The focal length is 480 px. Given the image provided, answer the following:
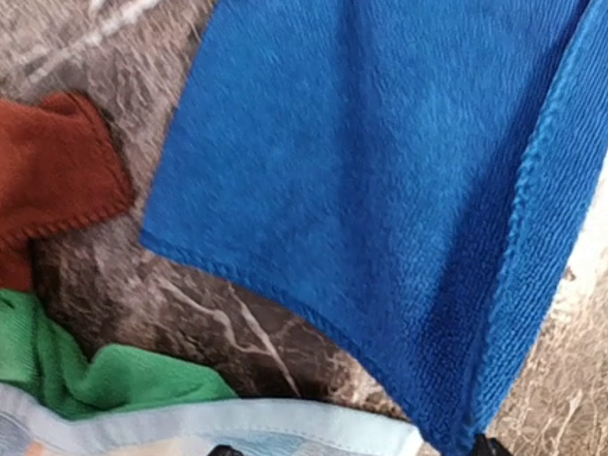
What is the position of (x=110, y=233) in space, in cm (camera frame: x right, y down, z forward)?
(-7.7, 0.3, 18.0)

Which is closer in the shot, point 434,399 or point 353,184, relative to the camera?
point 434,399

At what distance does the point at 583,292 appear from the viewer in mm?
143

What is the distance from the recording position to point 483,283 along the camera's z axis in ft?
0.405

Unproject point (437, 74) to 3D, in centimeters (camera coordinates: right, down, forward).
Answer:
(3.8, -4.5, 13.1)

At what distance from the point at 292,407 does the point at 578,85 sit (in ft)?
0.474

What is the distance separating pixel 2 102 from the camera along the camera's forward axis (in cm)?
16.4

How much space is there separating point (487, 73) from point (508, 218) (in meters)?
0.043

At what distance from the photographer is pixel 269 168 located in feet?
0.506

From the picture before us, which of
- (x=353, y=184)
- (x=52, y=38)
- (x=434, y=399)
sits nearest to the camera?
(x=434, y=399)

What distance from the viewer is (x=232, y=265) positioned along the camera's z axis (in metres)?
0.161

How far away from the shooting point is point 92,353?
0.196 meters

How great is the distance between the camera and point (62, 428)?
0.150m

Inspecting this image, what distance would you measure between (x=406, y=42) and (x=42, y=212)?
14.9 centimetres

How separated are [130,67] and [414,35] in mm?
103

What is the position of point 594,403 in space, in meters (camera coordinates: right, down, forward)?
(0.109, 0.068, 0.150)

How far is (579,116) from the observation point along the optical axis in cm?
12.1

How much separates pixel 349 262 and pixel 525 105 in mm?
72

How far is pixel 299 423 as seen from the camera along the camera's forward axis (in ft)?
0.547

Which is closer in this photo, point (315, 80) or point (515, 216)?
point (515, 216)

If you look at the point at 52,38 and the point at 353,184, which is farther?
the point at 52,38

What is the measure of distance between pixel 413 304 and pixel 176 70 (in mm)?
113

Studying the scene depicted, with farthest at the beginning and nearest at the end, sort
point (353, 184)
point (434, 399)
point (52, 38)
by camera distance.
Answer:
point (52, 38), point (353, 184), point (434, 399)
